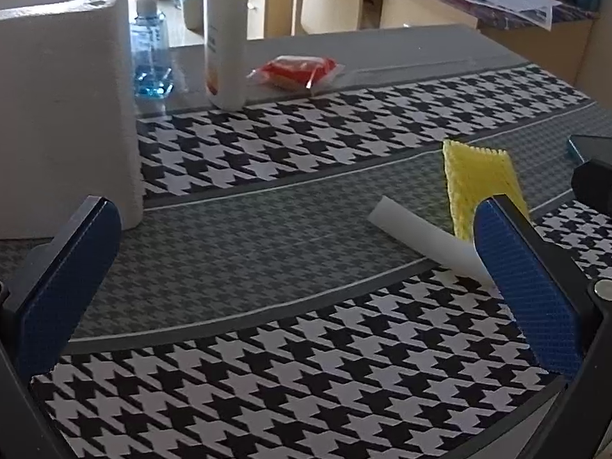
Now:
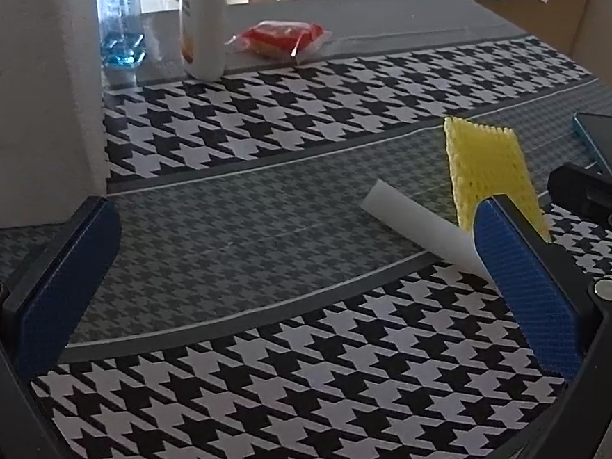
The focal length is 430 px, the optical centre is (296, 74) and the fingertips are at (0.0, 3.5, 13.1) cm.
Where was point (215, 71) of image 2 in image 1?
[237, 102]
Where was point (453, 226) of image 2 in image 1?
[450, 236]
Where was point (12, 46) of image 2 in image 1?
[70, 79]
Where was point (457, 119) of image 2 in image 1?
[455, 143]
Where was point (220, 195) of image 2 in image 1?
[244, 210]
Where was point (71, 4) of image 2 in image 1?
[120, 45]
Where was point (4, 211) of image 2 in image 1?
[49, 222]
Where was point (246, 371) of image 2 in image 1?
[266, 356]
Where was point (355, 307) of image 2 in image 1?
[362, 304]
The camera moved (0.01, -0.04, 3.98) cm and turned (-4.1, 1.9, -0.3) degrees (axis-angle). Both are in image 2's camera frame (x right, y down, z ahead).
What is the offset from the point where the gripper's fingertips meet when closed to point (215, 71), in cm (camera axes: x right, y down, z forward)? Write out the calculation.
Same point in image 1: (237, 102)
Lens distortion: small
Corrected for the turn = (237, 102) rotated by (4.1, -1.9, 0.3) degrees = (222, 71)
Disparity in x = 222 - 215 = 7 px, too small to triangulate
Depth by eye ≈ 36.9 cm
Right of the camera = (x - centre x) · depth / focal length = (215 - 296) · 36.9 / 430 = -7.0 cm
Down from the camera = (y - centre y) · depth / focal length = (71 - 74) · 36.9 / 430 = -0.3 cm
Offset = (right, down, depth) - fingertips = (-7.0, -0.3, 36.9) - (0.0, 3.5, 13.1) = (-7.0, -3.8, 23.8) cm
Between the fingers? no
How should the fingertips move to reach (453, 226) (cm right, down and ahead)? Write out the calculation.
Same point in image 1: (450, 236)
Lens distortion: too large to triangulate
Depth by eye ≈ 22.9 cm
Right of the camera ≈ 9.2 cm
Down from the camera ≈ 8.9 cm
Offset = (right, down, depth) - fingertips = (9.2, 8.9, 22.9) - (0.0, 3.5, 13.1) = (9.2, 5.4, 9.8) cm
Between the fingers? no
